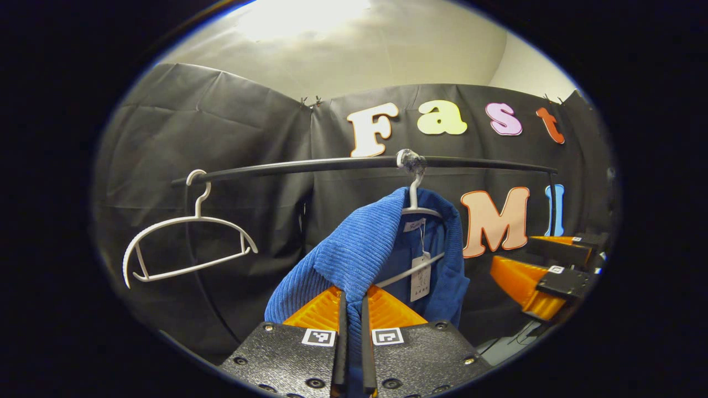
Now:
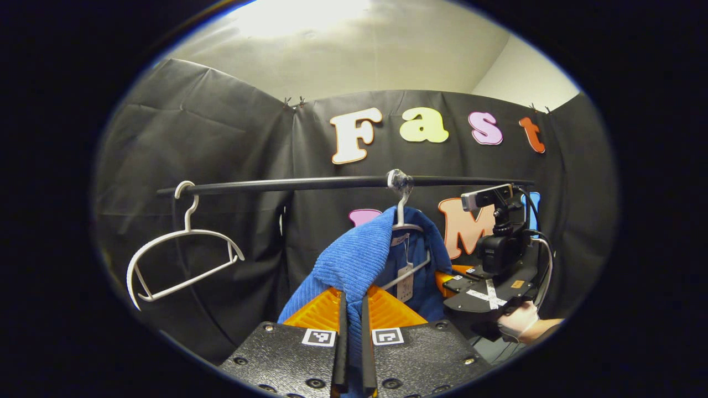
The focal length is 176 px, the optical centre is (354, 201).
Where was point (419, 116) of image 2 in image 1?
[436, 109]
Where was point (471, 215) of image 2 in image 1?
[495, 209]
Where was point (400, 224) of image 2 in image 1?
[413, 208]
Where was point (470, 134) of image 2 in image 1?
[489, 125]
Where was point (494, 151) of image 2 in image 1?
[514, 142]
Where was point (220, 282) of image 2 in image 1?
[233, 280]
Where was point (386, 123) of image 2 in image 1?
[403, 117]
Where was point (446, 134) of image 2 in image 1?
[464, 125]
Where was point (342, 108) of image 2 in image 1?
[358, 104]
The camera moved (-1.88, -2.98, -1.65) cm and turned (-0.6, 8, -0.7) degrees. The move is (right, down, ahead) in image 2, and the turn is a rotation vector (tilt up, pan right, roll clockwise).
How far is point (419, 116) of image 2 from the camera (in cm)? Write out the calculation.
Same point in image 1: (436, 109)
Lens distortion: too large to triangulate
Depth ≈ 68.2 cm
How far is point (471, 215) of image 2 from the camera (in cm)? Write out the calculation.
Same point in image 1: (495, 209)
Lens distortion: too large to triangulate
Depth ≈ 61.1 cm
